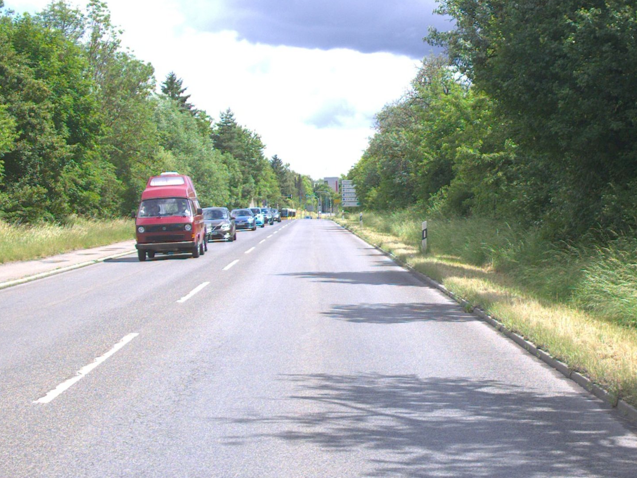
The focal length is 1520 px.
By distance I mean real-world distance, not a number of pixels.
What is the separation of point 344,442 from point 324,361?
16.3ft

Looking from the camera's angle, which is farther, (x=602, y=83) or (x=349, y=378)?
(x=602, y=83)

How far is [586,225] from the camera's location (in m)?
33.6

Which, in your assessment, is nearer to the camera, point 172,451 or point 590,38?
point 172,451

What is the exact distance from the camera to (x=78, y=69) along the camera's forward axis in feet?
237

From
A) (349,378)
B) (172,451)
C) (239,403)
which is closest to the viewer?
(172,451)

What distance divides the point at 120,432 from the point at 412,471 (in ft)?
7.40

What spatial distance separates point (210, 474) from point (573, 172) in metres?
31.2

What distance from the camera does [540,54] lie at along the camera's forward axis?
29.5m

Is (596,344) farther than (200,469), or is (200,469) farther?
(596,344)

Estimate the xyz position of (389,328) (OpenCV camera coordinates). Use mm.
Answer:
(878, 1095, 18714)

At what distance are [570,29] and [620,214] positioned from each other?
3.75m

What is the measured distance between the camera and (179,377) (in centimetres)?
1336

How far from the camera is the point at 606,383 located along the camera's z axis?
12352 millimetres

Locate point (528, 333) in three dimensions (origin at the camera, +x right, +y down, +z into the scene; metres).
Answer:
(2.39, 1.07, 17.29)

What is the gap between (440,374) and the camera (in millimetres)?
13708

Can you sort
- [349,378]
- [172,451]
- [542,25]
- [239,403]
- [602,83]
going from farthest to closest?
[542,25]
[602,83]
[349,378]
[239,403]
[172,451]

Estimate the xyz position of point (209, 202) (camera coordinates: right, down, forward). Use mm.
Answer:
(-3286, -1073, 45715)

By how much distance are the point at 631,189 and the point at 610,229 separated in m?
2.40

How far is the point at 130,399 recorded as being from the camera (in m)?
11.8

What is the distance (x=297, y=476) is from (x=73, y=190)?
57.1 metres

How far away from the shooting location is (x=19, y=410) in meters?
11.1

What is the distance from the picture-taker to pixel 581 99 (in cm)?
2963
